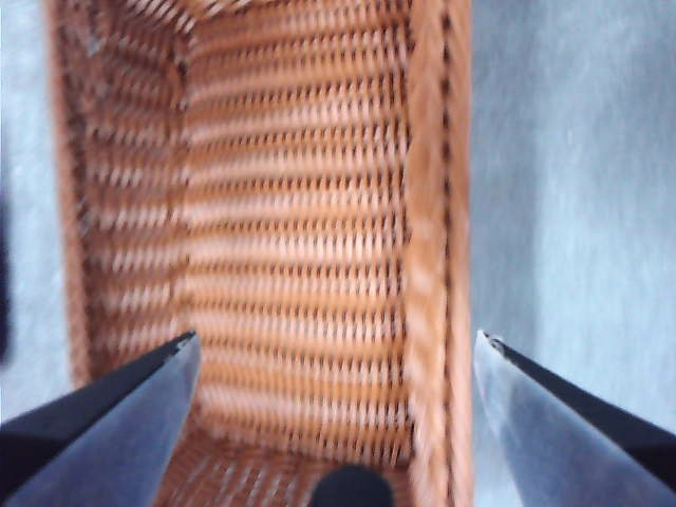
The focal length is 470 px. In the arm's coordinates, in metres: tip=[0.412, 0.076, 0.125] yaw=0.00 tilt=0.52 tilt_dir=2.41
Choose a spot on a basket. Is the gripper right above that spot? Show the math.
Basket: pixel (428, 211)
Going straight down, the gripper lands at: (413, 309)
Gap right in the image ≈ 0.011 m
Gap up in the image ≈ 0.039 m
Image right, in the arm's axes = (cos(yaw), sin(yaw)) = (cos(0.00), sin(0.00)) = (1.000, 0.000)
Image up, in the arm's axes = (-sin(yaw), cos(yaw)) = (0.000, 1.000)
Move = gap right × image right + gap up × image up = 0.011 × (1.000, 0.000) + 0.039 × (0.000, 1.000) = (0.011, 0.039) m
Target = tip + move = (0.412, 0.076) + (0.011, 0.039) = (0.423, 0.115) m
Distance to move = √(0.011² + 0.039²) = 0.041 m
Lined up (within 0.02 m)? 0.041 ≥ 0.02, so no
